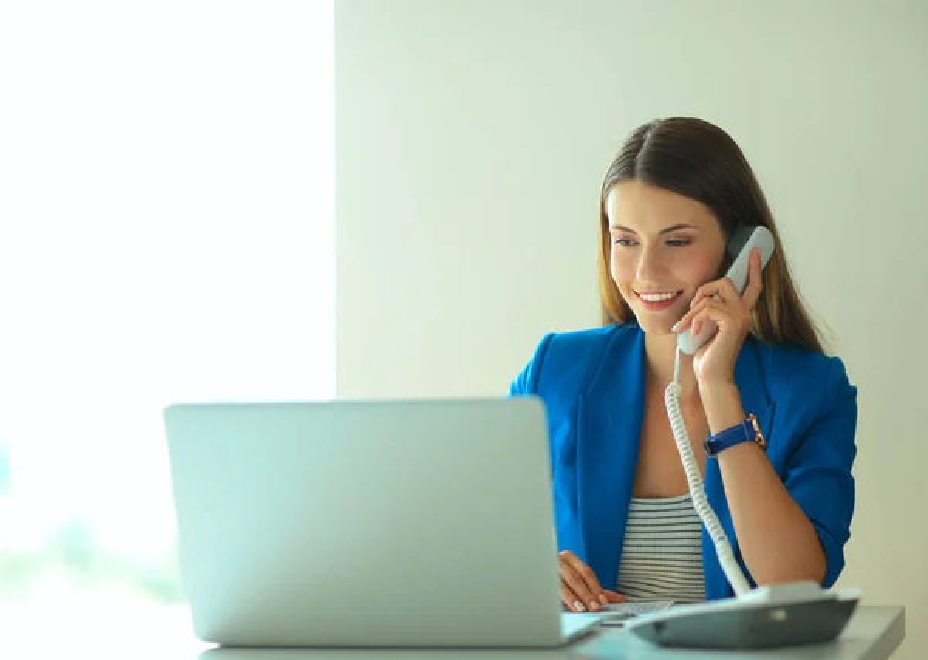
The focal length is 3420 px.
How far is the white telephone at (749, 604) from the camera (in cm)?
307.1
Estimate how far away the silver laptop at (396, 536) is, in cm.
303.7
